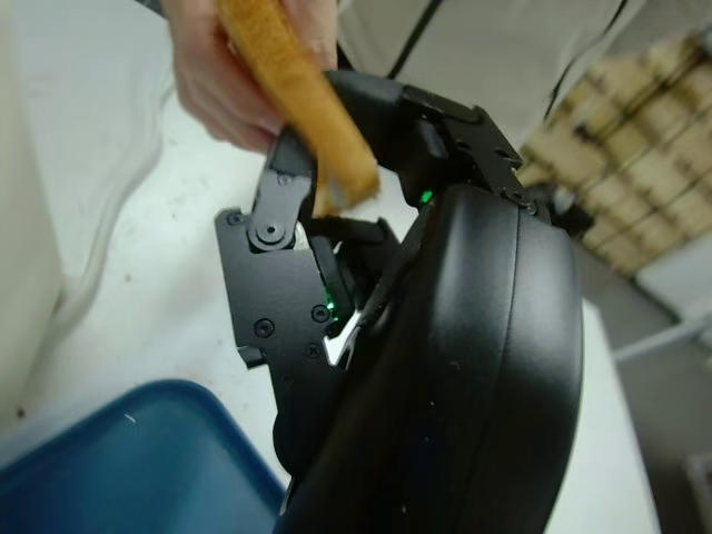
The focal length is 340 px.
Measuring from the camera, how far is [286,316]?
0.073 meters

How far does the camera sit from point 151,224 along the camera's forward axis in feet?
0.831

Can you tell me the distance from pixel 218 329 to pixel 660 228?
4.058 m

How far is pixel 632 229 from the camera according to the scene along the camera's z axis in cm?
310.5

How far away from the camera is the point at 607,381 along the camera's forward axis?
0.472 m

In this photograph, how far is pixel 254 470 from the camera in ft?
0.629

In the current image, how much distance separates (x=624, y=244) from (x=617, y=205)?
1.509ft

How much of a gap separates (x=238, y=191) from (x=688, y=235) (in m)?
4.114

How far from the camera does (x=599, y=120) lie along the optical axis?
266.0 centimetres

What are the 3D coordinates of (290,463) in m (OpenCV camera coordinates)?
(-0.011, 0.038, 0.063)

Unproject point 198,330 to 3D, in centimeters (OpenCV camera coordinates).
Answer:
(-10.0, 4.6, 22.7)

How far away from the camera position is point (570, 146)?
279.2 cm

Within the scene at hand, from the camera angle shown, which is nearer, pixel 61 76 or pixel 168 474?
pixel 168 474

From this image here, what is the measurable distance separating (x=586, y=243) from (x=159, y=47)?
3.997 metres

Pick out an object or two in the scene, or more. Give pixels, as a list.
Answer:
- toast (295, 95)

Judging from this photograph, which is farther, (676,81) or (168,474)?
(676,81)

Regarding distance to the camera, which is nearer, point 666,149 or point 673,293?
point 666,149

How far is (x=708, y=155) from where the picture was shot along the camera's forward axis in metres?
2.513
